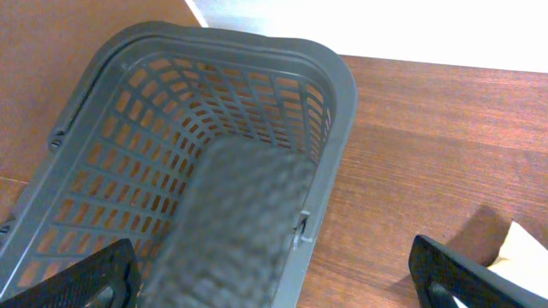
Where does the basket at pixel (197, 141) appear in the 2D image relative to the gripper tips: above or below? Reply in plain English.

In the 2D image, the basket at pixel (197, 141) is above the gripper tips.

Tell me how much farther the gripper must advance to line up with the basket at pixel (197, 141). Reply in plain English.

The approach depth from the fingertips to the basket at pixel (197, 141) is about 399 mm.

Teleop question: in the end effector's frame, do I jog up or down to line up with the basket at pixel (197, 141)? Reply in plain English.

In the gripper's frame, pointing straight at the basket at pixel (197, 141) requires the gripper to move down.

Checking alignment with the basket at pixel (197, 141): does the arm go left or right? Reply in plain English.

The side of the gripper that the basket at pixel (197, 141) is on is the left.

